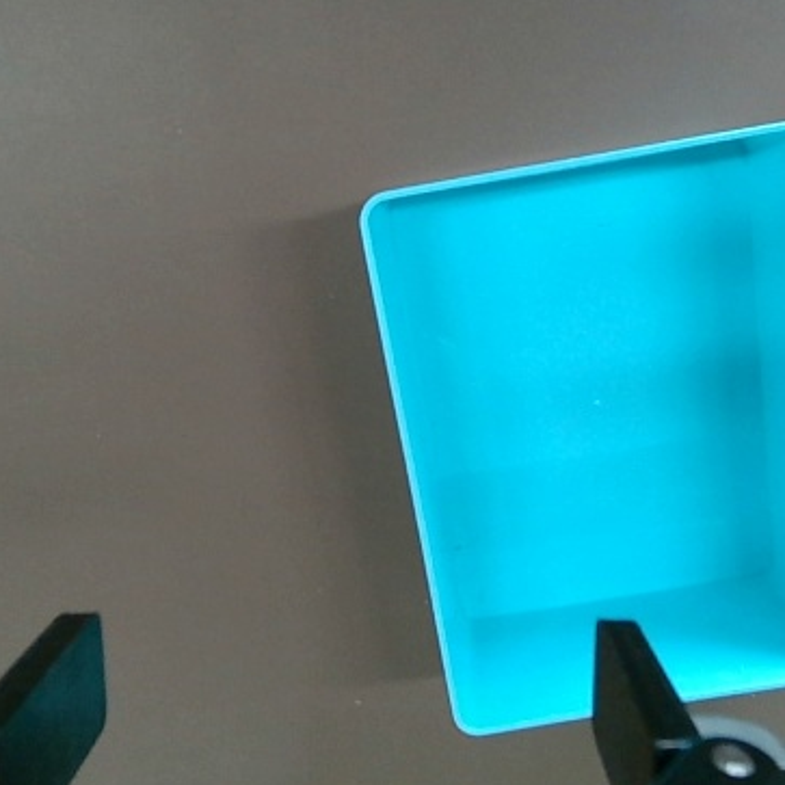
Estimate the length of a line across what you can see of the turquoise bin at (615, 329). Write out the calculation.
Actual size ≈ 32.6 cm
Opposite edges: (599, 155), (690, 699)
Size in pixels = √((690 − 599)² + (699 − 155)²) = 552 px
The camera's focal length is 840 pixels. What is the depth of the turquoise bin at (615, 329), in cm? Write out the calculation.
Distance = focal length × actual size ÷ size in pixels = 840 × 32.6 ÷ 552 = 49.6 cm
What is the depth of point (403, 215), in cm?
50.9
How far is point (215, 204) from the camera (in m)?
0.509
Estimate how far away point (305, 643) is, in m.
0.581
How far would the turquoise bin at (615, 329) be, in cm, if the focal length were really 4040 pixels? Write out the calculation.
Distance = focal length × actual size ÷ size in pixels = 4040 × 32.6 ÷ 552 = 238.6 cm
